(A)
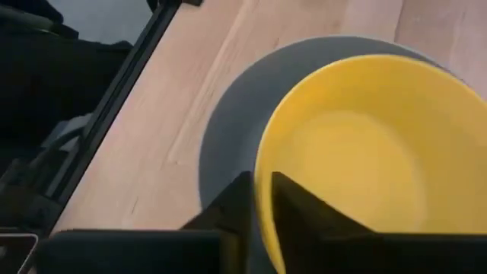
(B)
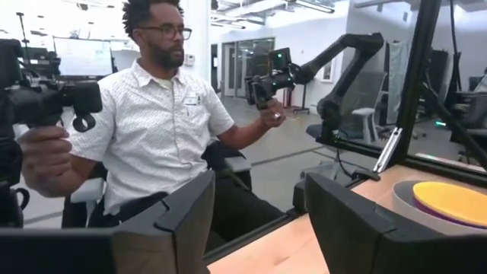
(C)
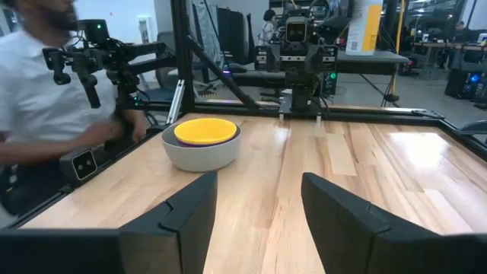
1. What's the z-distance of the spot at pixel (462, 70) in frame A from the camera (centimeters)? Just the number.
20.5
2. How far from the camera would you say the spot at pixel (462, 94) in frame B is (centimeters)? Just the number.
47.8
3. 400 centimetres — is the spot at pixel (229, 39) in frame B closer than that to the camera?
no
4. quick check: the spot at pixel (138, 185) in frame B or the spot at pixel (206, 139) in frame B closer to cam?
spot at pixel (138, 185) in frame B
